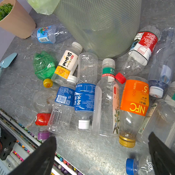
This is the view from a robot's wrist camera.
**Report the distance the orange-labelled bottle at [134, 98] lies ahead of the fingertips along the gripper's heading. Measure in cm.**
Around 15.6 centimeters

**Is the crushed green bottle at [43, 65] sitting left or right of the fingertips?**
Left

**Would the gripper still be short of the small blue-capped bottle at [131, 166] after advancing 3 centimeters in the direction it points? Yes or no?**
Yes

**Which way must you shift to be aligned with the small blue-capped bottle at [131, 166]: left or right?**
Right

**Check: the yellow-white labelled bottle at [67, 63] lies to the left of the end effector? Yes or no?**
Yes

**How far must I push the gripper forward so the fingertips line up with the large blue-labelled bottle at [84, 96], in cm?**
Around 18.5 centimeters

